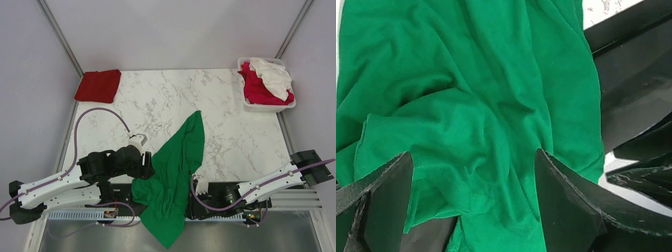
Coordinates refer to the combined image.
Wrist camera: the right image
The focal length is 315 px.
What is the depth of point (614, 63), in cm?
34.0
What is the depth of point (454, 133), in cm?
26.6
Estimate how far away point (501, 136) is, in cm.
28.4
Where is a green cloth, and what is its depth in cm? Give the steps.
Pixel: (470, 72)
Edges: (336, 93), (600, 101)
Size in pixels = √((600 − 336)² + (101 − 93)²) = 264 px
True size ≈ 24.0 cm
Depth = focal length × true size / size in pixels = 315 × 24.0 / 264 = 28.6 cm
